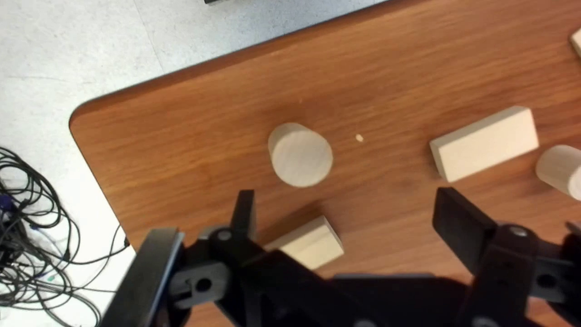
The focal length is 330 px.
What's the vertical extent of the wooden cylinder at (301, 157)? ~3.4 cm
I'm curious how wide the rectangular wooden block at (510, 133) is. ~3.1 cm
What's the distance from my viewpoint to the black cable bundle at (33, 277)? ~122.3 cm
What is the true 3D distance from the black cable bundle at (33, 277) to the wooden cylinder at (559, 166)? ~155.9 cm
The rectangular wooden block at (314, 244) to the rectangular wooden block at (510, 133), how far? ~15.2 cm
